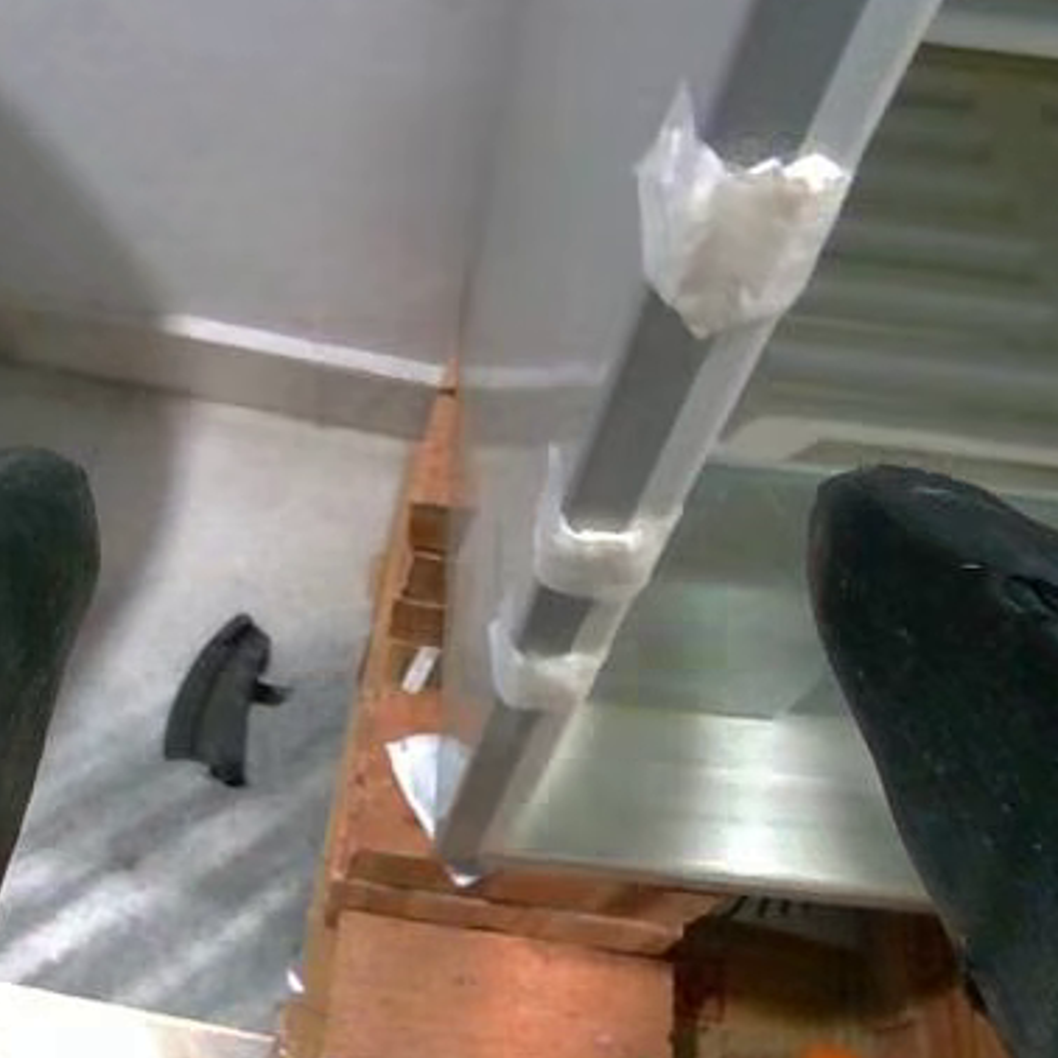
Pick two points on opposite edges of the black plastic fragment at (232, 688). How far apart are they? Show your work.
True size ≈ 10.8 cm
Edges: (201, 762), (259, 629)
Size in pixels = sqrt((259 - 201)^2 + (762 - 629)^2) = 145 px
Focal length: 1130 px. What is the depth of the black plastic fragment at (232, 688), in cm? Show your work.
Depth = focal length * true size / size in pixels = 1130 * 10.8 / 145 = 84.2 cm
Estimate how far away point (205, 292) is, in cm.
90.0
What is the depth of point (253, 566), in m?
0.91
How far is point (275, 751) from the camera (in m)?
0.83
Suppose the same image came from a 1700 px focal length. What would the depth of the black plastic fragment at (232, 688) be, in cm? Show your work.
Depth = focal length * true size / size in pixels = 1700 * 10.8 / 145 = 126.6 cm
